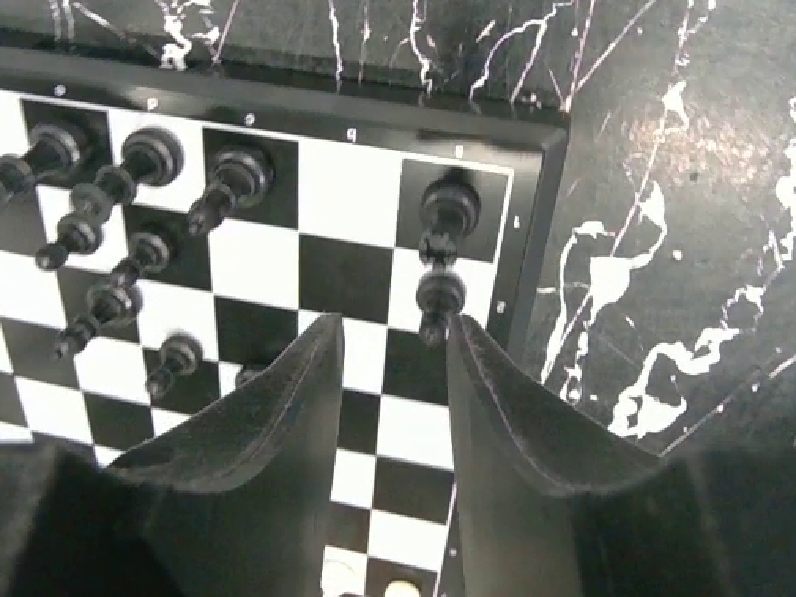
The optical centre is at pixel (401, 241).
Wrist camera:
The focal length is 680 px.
1. If the gripper's fingertips are the origin and the axes are the camera's (x forward, y left, z up), what are the black pawn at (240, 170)'s coordinates in cm?
(5.3, 4.6, 4.1)
